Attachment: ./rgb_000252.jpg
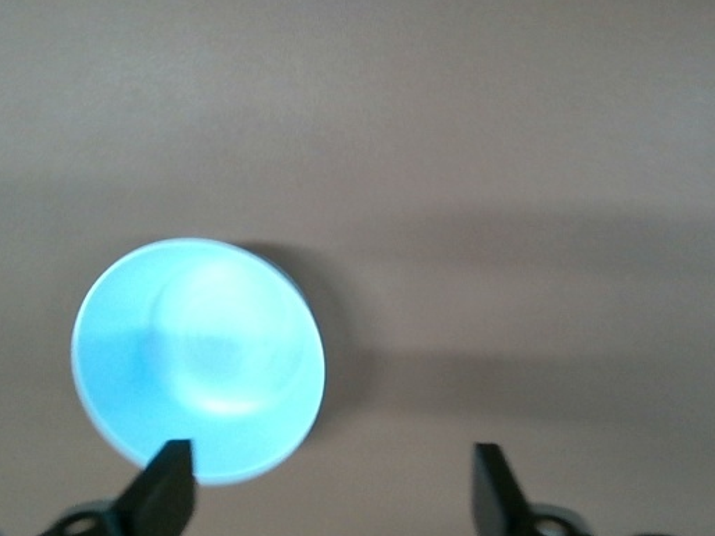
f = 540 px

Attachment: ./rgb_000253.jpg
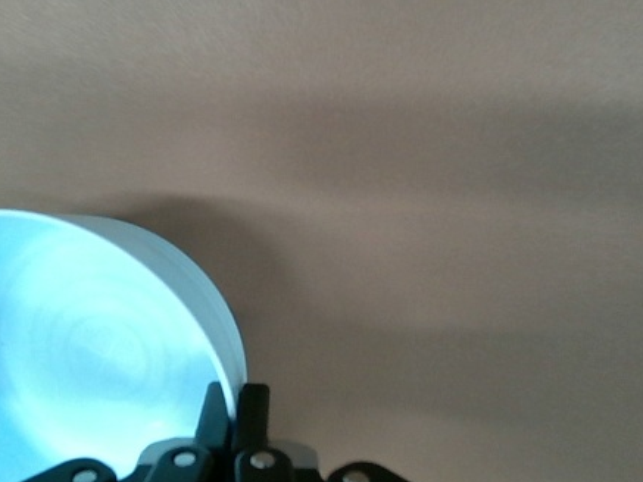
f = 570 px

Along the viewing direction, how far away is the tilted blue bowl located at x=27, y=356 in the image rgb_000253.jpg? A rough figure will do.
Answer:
189 mm
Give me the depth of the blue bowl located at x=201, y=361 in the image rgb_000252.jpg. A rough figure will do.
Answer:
301 mm
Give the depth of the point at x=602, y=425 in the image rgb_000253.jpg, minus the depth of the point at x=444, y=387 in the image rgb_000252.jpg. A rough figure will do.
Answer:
-72 mm
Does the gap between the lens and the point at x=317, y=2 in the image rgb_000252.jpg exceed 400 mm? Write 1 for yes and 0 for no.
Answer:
0
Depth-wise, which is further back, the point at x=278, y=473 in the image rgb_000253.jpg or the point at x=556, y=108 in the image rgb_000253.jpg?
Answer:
the point at x=556, y=108 in the image rgb_000253.jpg
